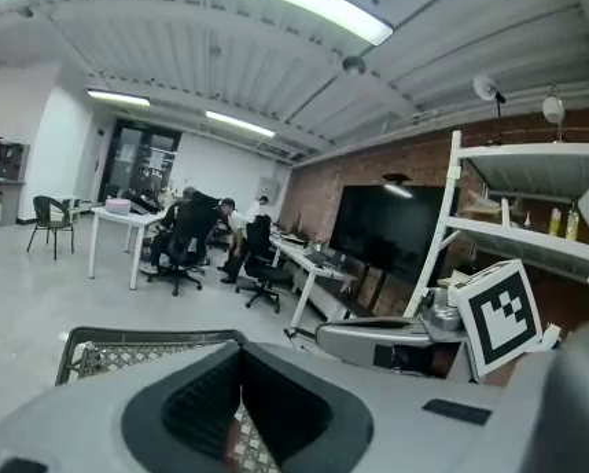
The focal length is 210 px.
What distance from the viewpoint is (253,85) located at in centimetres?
257.4

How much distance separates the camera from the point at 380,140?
2581 millimetres

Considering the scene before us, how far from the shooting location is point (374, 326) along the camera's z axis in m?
0.209

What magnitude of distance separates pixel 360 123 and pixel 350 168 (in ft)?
2.307

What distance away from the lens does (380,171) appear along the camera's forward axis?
2.603m

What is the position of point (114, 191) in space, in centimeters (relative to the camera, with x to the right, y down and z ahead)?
(-186.2, -50.3, 162.0)

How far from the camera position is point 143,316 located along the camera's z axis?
53.26 inches

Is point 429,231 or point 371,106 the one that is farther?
point 371,106

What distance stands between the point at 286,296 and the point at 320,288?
56.9 centimetres

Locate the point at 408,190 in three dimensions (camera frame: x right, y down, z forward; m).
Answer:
(0.923, -0.361, 1.637)

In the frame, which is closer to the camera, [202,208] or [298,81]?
[202,208]

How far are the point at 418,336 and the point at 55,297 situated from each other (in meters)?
2.188

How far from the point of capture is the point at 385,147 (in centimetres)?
263.6

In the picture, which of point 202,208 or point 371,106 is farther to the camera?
point 371,106

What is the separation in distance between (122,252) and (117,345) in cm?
270.6

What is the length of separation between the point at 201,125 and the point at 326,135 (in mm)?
2768

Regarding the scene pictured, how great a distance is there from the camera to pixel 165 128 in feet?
12.765

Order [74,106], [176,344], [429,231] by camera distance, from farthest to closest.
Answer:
[74,106]
[429,231]
[176,344]

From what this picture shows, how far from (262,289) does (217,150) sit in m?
3.457

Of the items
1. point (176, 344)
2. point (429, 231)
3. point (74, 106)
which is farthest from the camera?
point (74, 106)

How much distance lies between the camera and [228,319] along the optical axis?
1.915 m

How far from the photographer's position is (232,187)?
4553mm

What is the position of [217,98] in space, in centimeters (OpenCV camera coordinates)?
(-119.6, -241.9, 301.0)
